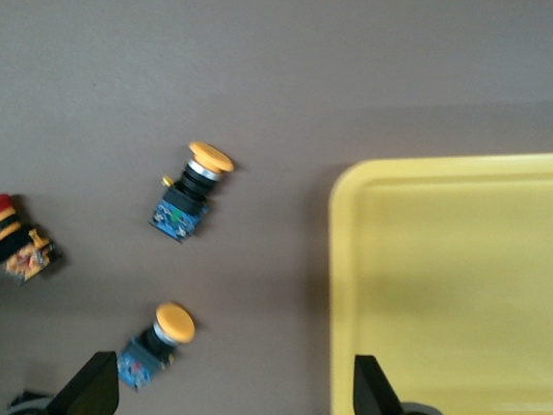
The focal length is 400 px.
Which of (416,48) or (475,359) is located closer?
(416,48)

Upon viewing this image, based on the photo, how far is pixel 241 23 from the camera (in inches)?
12.86

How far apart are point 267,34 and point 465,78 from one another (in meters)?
0.16

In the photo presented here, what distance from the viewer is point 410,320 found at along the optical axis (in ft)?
1.20

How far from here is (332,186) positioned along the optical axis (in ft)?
1.14

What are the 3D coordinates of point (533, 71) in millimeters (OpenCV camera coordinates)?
(205, -109, 326)

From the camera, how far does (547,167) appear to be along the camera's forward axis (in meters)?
0.32

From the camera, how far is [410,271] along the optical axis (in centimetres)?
35.7

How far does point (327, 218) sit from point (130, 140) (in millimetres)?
184

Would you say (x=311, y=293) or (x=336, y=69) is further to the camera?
(x=311, y=293)

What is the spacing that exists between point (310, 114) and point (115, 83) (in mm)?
166

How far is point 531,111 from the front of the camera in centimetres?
33.1

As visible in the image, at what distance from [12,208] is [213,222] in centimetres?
17.7

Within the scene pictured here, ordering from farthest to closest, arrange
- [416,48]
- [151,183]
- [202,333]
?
1. [202,333]
2. [151,183]
3. [416,48]

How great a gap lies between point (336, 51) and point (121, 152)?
20.1 centimetres

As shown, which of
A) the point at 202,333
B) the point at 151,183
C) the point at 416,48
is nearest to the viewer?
the point at 416,48

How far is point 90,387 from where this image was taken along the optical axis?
0.12 meters

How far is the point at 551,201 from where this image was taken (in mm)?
343

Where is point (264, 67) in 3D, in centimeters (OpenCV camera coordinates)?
(-1.0, -11.5, 33.2)

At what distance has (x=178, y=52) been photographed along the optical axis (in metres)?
0.33

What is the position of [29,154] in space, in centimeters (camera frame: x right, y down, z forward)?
(-21.9, -4.7, 35.0)

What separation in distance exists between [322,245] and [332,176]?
2.44 inches

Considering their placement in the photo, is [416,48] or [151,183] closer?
[416,48]
